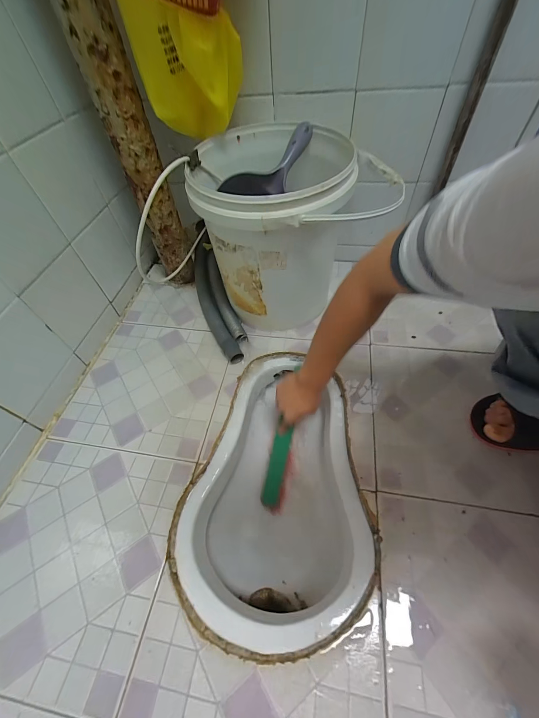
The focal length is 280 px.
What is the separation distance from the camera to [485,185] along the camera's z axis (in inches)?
7.79

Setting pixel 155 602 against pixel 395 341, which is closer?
pixel 155 602

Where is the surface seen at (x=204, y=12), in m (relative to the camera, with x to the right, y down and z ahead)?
(-0.095, -0.503, 0.412)

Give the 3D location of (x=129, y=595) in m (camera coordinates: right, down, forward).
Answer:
(-0.191, 0.325, 0.389)

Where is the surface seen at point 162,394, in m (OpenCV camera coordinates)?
(-0.218, 0.072, 0.576)

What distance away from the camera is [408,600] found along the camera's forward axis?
1.217 ft

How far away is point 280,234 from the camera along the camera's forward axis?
1.417ft

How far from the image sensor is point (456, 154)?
53.4cm

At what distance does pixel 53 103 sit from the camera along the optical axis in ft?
1.662

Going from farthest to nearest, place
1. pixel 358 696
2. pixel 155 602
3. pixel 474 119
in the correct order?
pixel 474 119 > pixel 155 602 > pixel 358 696

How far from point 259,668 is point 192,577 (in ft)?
0.436

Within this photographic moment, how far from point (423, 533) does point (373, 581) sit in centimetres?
9.9

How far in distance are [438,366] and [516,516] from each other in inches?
10.62

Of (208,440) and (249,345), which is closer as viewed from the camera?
(208,440)

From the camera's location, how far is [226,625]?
374 millimetres

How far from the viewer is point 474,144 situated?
0.529 metres

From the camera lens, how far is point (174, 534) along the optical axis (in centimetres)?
43.7

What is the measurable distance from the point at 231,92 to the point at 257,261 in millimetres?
375

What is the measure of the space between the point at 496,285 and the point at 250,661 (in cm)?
48.8

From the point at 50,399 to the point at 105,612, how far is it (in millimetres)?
383

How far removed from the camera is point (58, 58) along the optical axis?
448mm

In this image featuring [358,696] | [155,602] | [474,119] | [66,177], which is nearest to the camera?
[358,696]

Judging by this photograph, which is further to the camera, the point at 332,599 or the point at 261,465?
the point at 261,465
